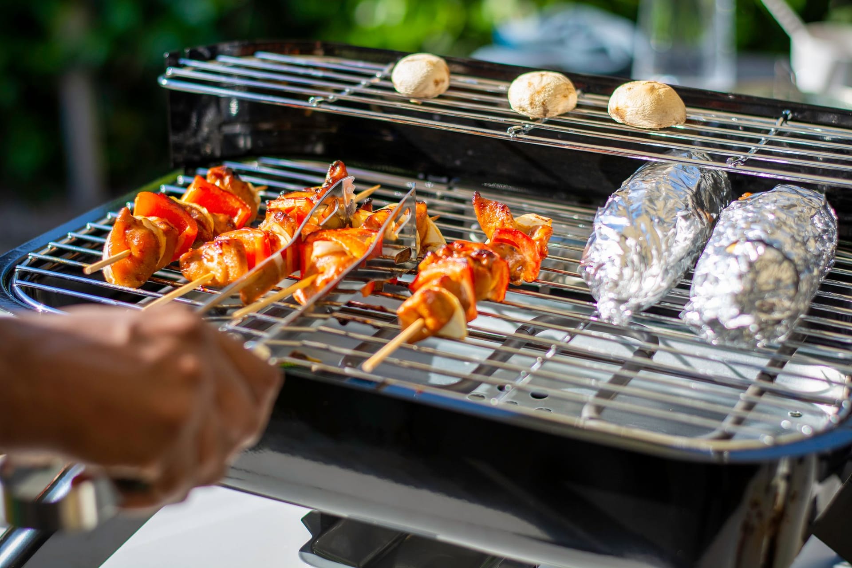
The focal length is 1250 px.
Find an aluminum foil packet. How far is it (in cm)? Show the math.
Pixel: (652, 234)
Opposite edges: (597, 309), (708, 157)
Apparent size = sqrt((708 - 597)**2 + (309 - 157)**2) = 188 px
Physical size ~ 10.3 cm
Distance from the camera = focal length * physical size / apparent size = 1250 * 10.3 / 188 = 68.5 cm
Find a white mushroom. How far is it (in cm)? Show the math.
Pixel: (647, 105)
Opposite edges: (609, 100), (686, 110)
Apparent size = sqrt((686 - 609)**2 + (110 - 100)**2) = 78 px
Physical size ~ 4.7 cm
Distance from the camera = focal length * physical size / apparent size = 1250 * 4.7 / 78 = 75.3 cm
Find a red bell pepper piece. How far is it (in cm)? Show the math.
Pixel: (217, 201)
Opposite edges: (189, 187), (250, 217)
Apparent size = sqrt((250 - 189)**2 + (217 - 187)**2) = 68 px
Physical size ~ 4.2 cm
Distance from the camera = focal length * physical size / apparent size = 1250 * 4.2 / 68 = 77.2 cm
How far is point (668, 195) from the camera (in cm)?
70.6
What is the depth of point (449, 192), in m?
0.83
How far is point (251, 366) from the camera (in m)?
0.55
